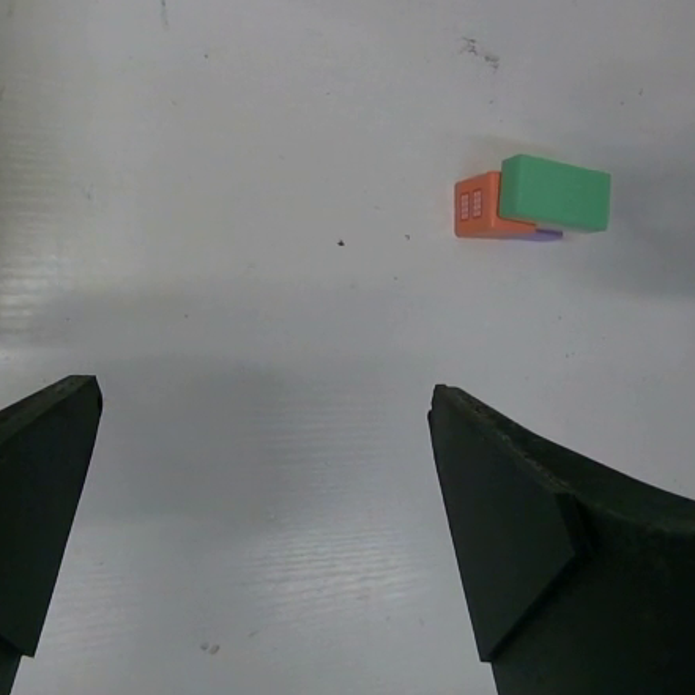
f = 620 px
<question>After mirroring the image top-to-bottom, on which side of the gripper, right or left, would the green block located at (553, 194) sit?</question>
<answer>Right.</answer>
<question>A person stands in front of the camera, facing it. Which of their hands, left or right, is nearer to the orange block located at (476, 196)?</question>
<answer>Left.</answer>
